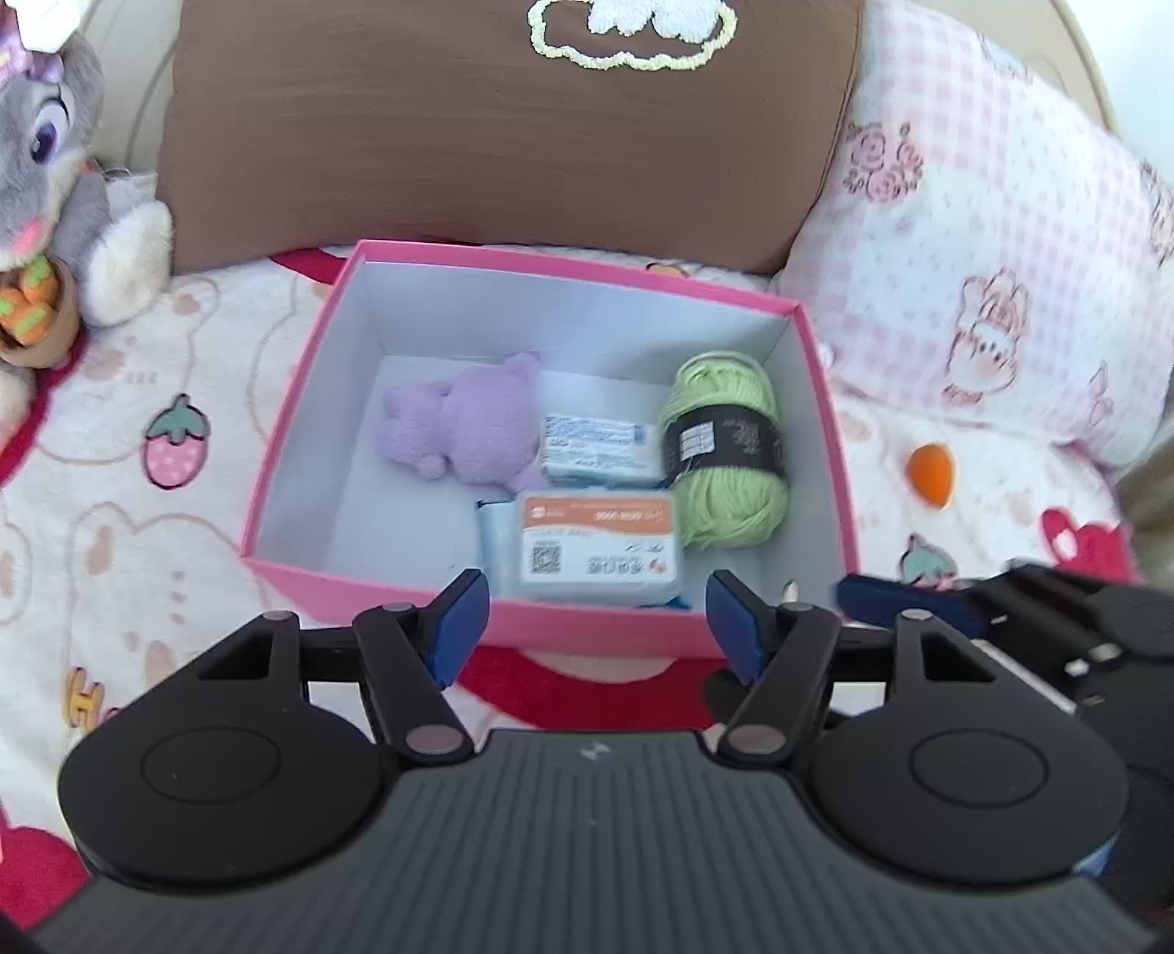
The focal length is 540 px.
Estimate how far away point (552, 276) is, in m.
0.320
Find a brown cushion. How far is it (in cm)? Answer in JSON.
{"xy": [340, 120], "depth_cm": 33.2}
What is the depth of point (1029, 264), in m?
0.383
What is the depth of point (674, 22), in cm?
31.0
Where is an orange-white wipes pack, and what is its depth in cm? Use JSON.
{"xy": [609, 548], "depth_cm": 28.0}
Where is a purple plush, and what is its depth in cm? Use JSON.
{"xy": [475, 422], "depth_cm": 32.5}
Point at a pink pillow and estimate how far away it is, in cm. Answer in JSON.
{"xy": [980, 266], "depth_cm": 38.5}
